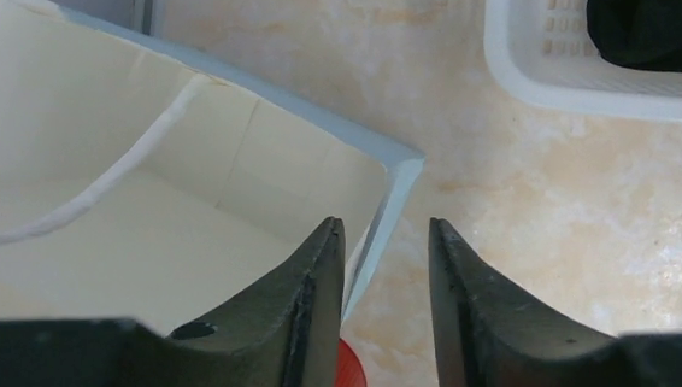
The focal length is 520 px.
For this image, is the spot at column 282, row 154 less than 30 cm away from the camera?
No

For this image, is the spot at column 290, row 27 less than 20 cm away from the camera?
No

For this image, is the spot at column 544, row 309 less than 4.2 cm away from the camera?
No

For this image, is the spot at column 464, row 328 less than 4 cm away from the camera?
No

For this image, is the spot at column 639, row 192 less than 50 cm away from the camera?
Yes

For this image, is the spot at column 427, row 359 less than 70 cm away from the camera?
Yes

